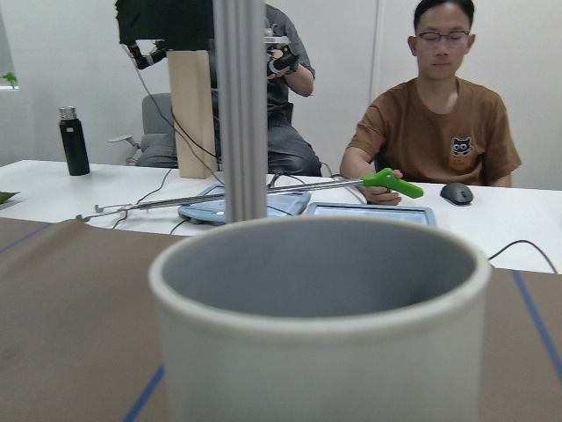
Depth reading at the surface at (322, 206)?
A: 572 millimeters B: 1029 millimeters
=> B
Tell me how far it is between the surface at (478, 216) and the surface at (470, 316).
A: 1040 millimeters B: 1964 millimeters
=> A
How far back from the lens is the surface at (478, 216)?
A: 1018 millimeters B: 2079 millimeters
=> A
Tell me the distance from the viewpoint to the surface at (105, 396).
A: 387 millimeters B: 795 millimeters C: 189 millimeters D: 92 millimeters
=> A
